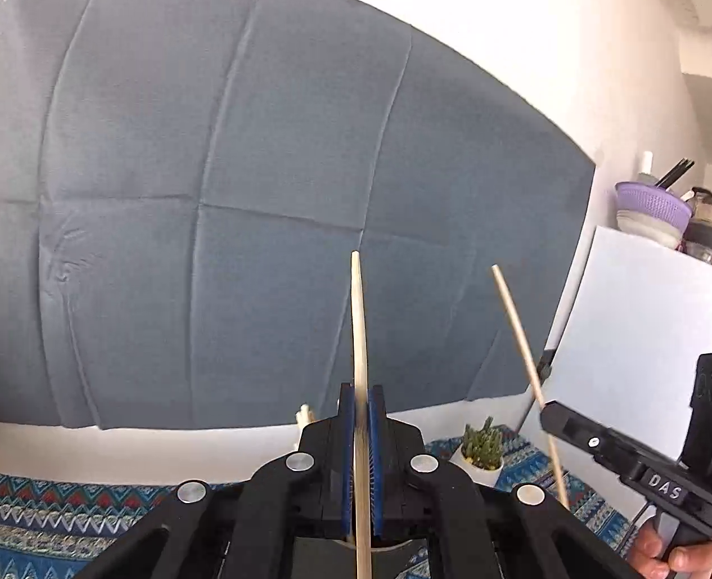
In this photo, of the spot at (578, 81) and the spot at (323, 451), the one closer to the camera is the spot at (323, 451).
The camera sees the spot at (644, 411) at a depth of fifty-seven centimetres.
The distance separating the spot at (578, 81) and the spot at (644, 411) is roughly seventy-seven centimetres.
The spot at (360, 449) has a depth from the camera of eleven centimetres.
Out of the spot at (135, 117) and the spot at (510, 37), closest to the camera is the spot at (135, 117).
The camera is separated from the spot at (393, 227) by forty-seven centimetres.
